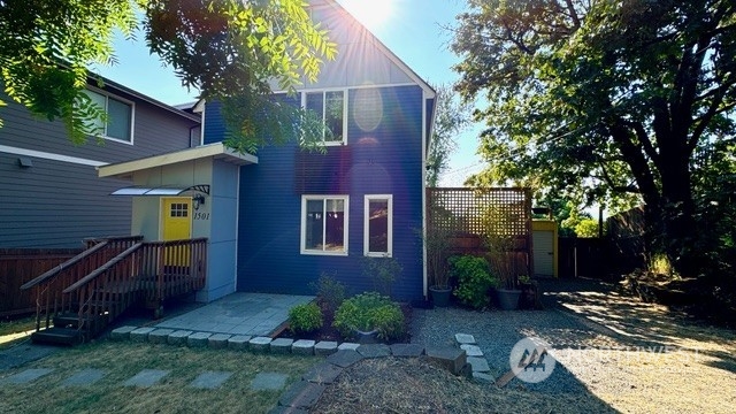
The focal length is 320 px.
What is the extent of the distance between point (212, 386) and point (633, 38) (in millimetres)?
9594

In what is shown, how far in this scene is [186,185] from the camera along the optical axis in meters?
7.59

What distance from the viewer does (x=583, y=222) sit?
15469 millimetres

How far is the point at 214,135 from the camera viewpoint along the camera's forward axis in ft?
28.5

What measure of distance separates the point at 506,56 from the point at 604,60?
406cm

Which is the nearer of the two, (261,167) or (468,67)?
(261,167)

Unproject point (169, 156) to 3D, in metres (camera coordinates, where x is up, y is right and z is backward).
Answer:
(1.14, -4.53, -7.39)

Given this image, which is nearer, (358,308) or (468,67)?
(358,308)

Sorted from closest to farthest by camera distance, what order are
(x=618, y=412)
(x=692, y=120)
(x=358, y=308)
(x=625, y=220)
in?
1. (x=618, y=412)
2. (x=358, y=308)
3. (x=692, y=120)
4. (x=625, y=220)

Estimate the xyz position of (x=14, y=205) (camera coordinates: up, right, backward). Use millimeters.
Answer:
(44, -8959, -8188)

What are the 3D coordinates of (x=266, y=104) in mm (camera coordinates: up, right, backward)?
(592, -586, -1860)

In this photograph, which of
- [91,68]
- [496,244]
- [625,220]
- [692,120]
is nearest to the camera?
[91,68]

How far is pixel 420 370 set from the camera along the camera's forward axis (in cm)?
337

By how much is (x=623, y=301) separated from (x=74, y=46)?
35.8 feet

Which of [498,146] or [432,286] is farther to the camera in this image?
[498,146]

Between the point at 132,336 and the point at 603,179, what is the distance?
1395cm

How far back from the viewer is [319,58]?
172 centimetres

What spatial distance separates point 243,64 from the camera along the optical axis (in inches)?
63.5

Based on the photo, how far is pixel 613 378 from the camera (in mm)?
4000

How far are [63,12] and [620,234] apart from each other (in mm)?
14758

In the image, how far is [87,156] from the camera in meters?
9.88

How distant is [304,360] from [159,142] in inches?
442

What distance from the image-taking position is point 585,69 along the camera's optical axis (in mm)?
7109
